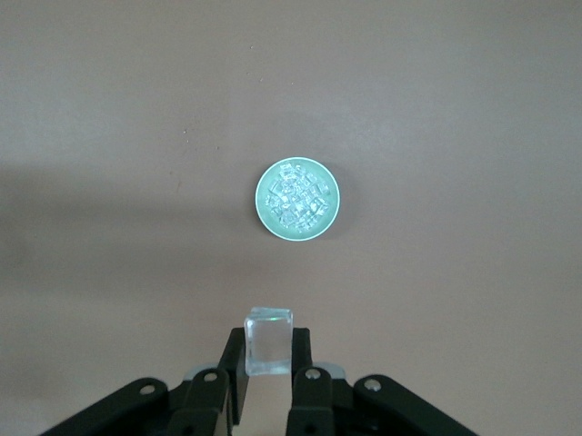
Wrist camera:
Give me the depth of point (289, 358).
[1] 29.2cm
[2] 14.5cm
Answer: [2]
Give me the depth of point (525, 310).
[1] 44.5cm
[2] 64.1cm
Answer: [2]
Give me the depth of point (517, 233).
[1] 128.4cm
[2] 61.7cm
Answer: [2]
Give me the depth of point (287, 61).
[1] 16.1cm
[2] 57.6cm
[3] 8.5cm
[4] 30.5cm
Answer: [2]
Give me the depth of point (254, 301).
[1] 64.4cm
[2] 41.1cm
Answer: [1]
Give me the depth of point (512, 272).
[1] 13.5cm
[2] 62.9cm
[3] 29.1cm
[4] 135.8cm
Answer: [2]
